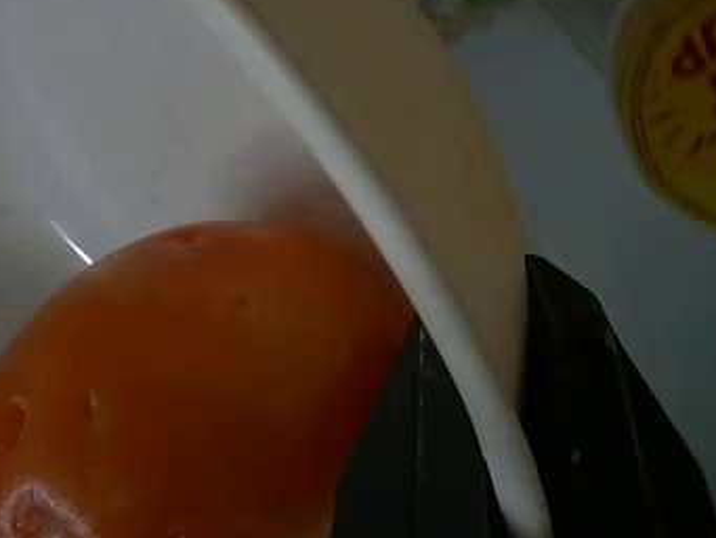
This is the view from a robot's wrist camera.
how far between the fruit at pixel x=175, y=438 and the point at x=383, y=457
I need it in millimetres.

40

